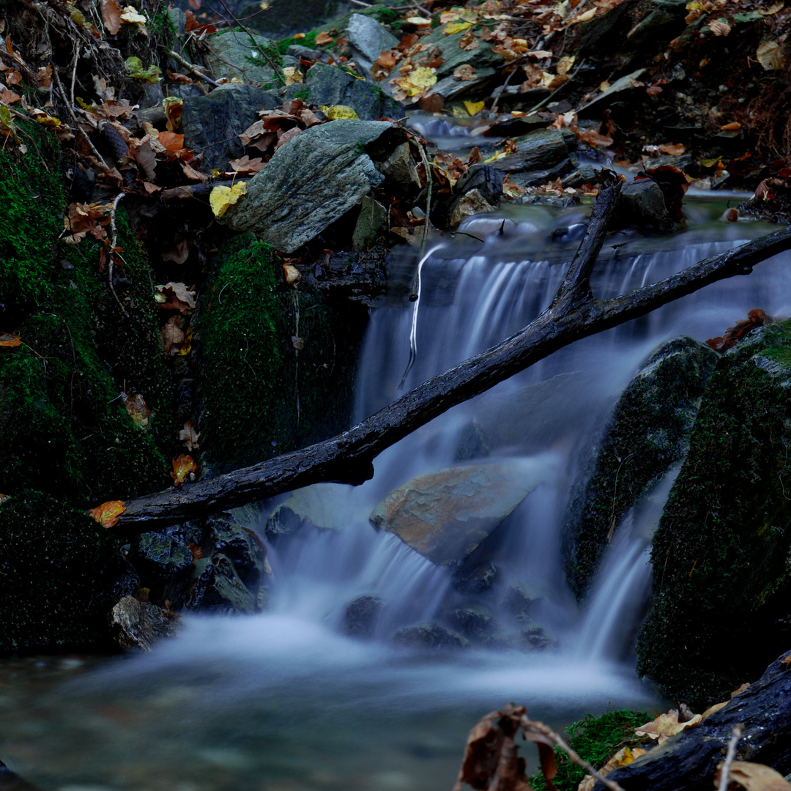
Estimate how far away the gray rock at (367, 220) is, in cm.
522.3
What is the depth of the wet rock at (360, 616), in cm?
403.5
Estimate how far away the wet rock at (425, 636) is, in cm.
380.5
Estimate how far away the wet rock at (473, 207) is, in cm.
594.1
